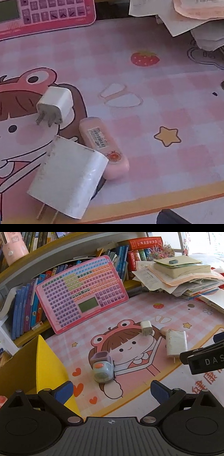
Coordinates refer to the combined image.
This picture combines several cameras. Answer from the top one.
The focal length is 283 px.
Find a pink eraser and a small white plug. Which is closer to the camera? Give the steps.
Pink eraser: pixel (105, 144), depth ~ 23.8 cm
Small white plug: pixel (53, 107), depth ~ 27.2 cm
Comparison: 23.8 < 27.2
Closer to the camera: pink eraser
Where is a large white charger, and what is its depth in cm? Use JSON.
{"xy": [68, 178], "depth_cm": 20.0}
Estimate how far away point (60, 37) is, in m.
0.417
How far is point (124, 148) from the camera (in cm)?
25.7
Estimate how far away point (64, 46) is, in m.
0.397
